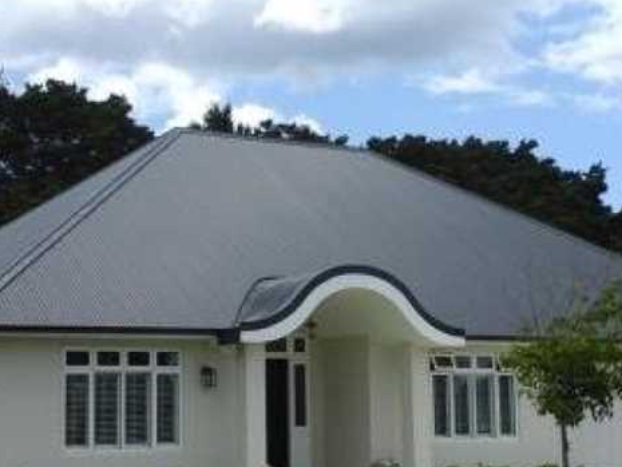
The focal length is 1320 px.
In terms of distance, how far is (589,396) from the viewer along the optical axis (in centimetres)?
1266

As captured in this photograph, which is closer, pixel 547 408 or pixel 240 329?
pixel 547 408

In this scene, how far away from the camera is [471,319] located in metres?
24.0

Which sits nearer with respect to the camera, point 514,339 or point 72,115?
point 514,339

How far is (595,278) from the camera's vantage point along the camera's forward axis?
2731cm

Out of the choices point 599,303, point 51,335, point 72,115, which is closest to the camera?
point 599,303

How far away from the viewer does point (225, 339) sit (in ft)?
68.0

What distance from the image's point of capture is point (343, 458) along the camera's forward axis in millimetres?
23279

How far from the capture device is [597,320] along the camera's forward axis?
41.5 ft

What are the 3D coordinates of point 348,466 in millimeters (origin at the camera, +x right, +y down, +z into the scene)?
(662, 4111, 23152)

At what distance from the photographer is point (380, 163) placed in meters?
30.6

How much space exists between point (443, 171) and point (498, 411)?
3433 cm

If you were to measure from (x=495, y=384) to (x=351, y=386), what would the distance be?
3.01 meters

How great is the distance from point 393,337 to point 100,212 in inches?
224

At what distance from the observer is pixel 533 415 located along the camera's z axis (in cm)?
2476

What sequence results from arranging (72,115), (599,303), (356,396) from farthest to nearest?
(72,115) → (356,396) → (599,303)

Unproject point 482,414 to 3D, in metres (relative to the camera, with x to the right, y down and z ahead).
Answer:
(3.16, 3.33, 24.20)

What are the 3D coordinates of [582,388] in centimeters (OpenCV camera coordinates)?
(260, 149, 1259)

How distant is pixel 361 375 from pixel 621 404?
6.67 metres

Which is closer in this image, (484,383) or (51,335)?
(51,335)

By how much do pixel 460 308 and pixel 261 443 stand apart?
533 cm

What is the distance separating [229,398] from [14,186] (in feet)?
128

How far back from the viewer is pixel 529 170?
59203mm
